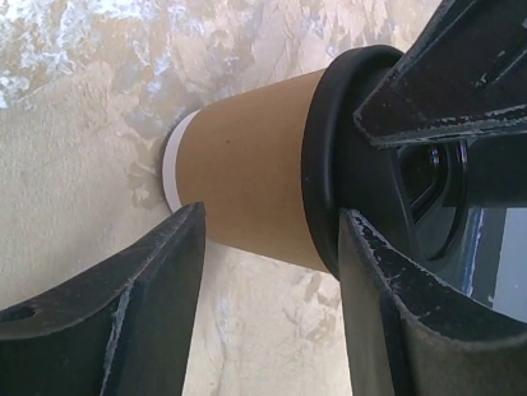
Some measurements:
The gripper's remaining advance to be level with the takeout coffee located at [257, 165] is 2.1 cm.
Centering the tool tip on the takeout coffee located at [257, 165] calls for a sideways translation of 0.5 cm left.
